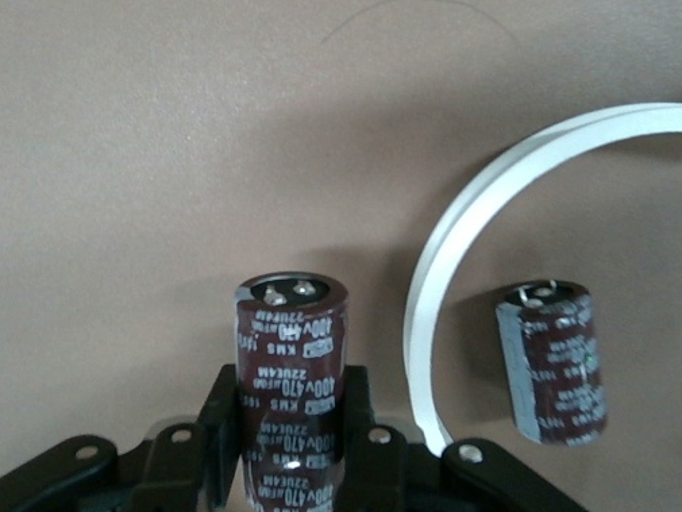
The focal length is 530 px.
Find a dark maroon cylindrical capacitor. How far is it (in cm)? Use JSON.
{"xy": [288, 407], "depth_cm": 13.0}
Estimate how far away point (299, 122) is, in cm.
18.1
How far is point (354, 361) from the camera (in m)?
0.194
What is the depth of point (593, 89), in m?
0.174
